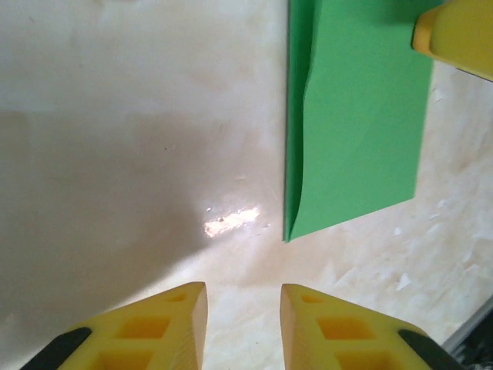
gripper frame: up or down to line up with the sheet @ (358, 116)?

up

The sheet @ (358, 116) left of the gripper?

no

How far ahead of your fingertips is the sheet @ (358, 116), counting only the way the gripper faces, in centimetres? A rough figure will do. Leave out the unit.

7

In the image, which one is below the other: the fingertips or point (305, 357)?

point (305, 357)

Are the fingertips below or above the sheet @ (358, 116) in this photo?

below

